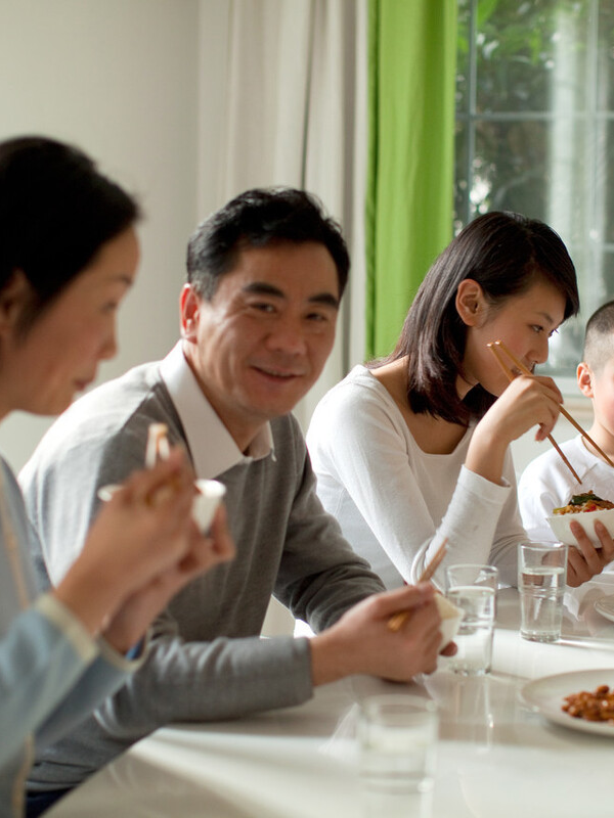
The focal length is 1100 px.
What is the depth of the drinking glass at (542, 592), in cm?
169.8
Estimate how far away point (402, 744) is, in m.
1.035
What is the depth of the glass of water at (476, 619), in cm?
151.4
